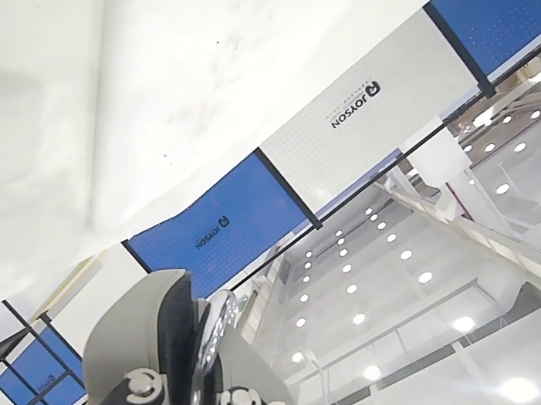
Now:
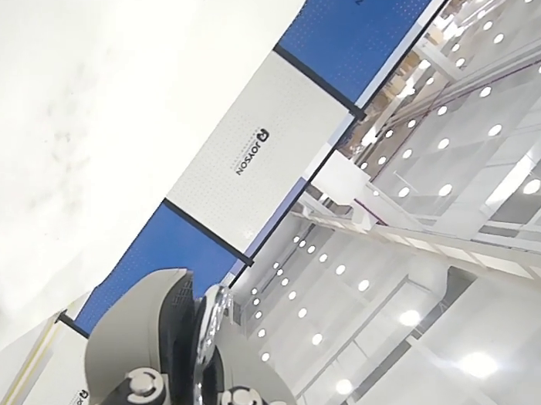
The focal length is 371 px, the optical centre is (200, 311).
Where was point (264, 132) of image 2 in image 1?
[375, 85]
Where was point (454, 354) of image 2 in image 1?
[498, 373]
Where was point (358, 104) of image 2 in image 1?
[490, 79]
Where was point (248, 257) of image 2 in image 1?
[318, 219]
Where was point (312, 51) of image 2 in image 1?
[457, 5]
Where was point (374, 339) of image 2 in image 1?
[419, 334]
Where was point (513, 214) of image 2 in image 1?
out of view
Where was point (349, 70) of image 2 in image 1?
[491, 37]
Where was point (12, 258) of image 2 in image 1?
[124, 175]
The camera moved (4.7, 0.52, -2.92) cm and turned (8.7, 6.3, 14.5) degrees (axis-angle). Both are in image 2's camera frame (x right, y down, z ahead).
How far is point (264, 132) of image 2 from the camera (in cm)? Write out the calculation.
Same point in image 1: (375, 85)
Lens distortion: too large to triangulate
Depth ~ 299.6 cm
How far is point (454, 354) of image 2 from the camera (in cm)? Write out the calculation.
Same point in image 1: (498, 373)
Lens distortion: too large to triangulate
Depth ~ 884.3 cm
